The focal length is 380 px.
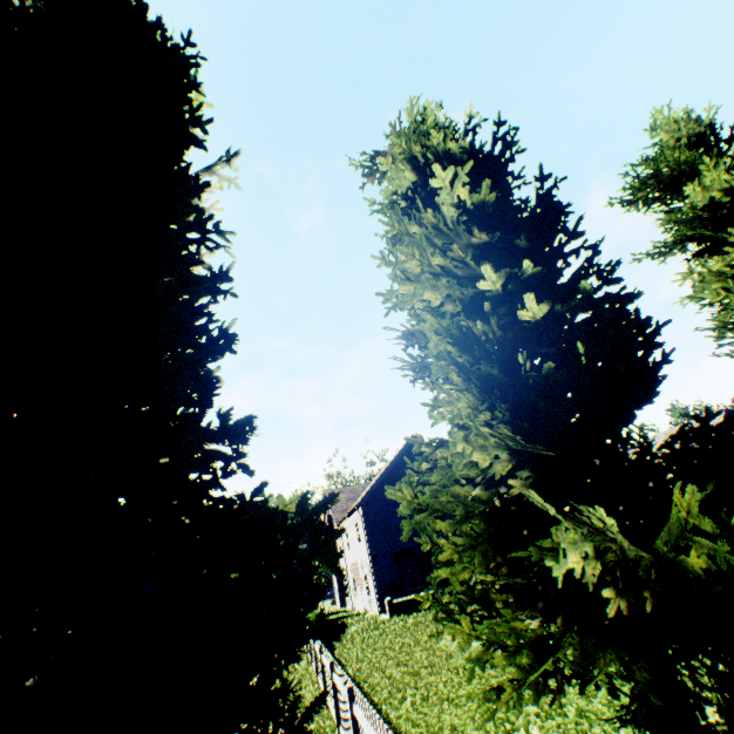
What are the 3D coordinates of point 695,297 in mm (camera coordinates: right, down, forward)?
(9561, -2033, 10928)

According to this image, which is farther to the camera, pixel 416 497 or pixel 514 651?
pixel 416 497

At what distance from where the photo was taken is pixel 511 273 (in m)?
5.51

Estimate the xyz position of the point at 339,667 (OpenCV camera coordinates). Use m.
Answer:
(-0.50, 5.44, 6.82)

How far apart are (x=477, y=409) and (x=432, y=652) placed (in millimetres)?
10872

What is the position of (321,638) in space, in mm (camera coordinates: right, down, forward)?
(-318, 1909, 2647)

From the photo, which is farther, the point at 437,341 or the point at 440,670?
the point at 440,670

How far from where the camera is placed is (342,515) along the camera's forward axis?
120 ft

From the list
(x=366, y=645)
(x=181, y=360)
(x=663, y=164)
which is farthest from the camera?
(x=366, y=645)

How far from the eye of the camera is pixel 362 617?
81.9 feet

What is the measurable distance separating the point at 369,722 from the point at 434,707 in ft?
14.1

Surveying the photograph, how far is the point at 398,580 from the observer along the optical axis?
82.5ft

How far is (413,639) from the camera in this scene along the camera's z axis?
14.6 meters

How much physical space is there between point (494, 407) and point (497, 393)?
1.75 ft

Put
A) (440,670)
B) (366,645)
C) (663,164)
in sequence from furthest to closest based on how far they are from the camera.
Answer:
(366,645) > (663,164) > (440,670)

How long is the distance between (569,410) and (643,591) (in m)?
2.08

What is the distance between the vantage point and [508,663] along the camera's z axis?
411 cm

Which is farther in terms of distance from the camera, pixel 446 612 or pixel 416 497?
pixel 416 497

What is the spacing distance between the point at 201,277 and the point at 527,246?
187 inches

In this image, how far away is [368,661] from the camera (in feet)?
41.8

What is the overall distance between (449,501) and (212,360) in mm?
3668

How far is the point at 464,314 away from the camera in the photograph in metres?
6.35

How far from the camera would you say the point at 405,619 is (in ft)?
65.8
